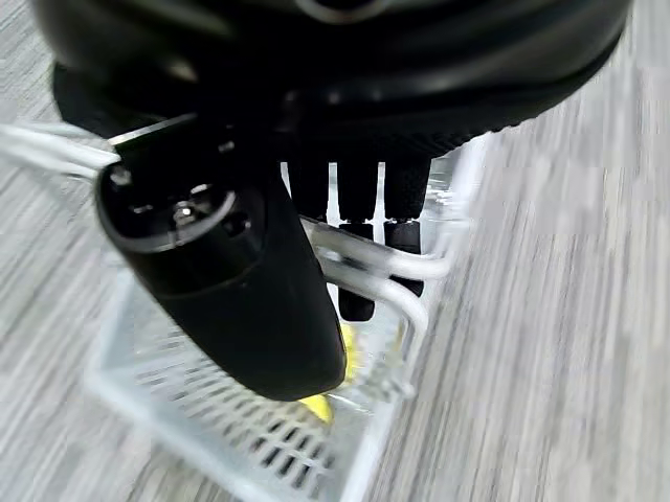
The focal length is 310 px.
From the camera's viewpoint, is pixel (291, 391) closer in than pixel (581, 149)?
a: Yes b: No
a
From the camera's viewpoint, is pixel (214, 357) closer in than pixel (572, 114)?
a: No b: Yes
b
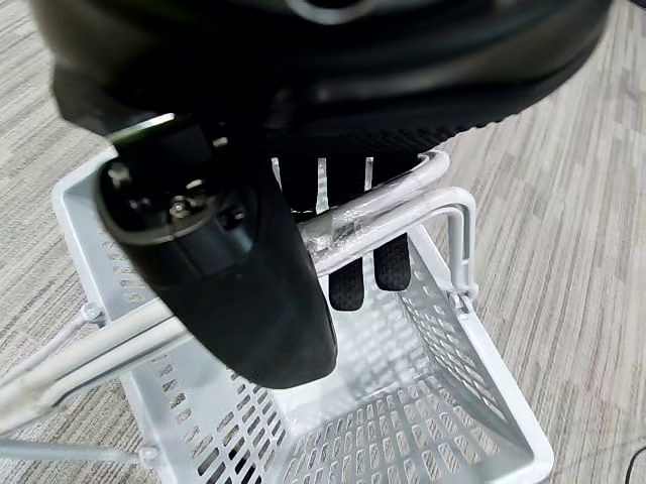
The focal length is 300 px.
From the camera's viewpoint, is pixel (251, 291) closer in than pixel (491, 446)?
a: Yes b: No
a
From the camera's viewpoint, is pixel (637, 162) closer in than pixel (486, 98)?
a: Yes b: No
b
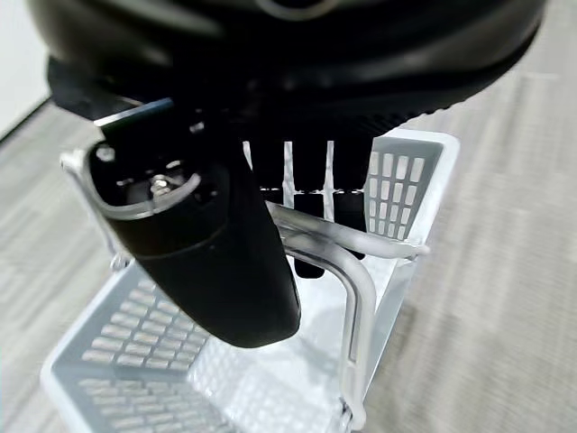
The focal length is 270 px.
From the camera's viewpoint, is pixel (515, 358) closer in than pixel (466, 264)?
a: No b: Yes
b
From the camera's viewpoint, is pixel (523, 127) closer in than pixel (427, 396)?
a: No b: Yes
a
